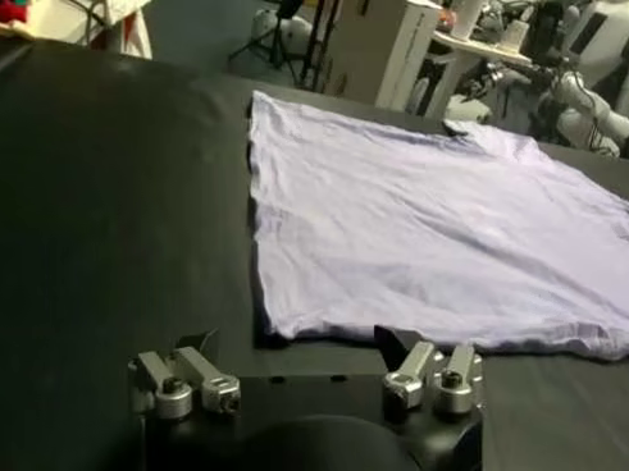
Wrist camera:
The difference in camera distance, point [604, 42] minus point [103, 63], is 52.0 inches.
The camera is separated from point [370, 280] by 13.7 inches.
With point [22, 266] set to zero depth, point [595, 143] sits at 71.7 inches.
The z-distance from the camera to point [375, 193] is 18.2 inches.
